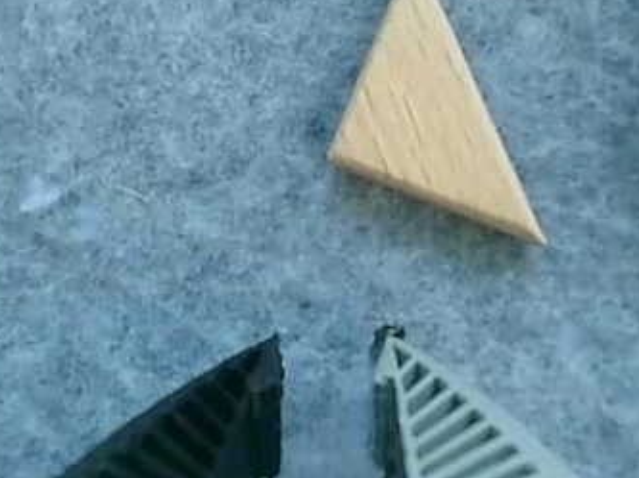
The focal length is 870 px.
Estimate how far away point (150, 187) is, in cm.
14.3
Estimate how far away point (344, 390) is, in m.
0.135
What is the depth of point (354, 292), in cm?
13.7
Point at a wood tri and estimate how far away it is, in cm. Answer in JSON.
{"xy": [432, 112], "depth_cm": 12.9}
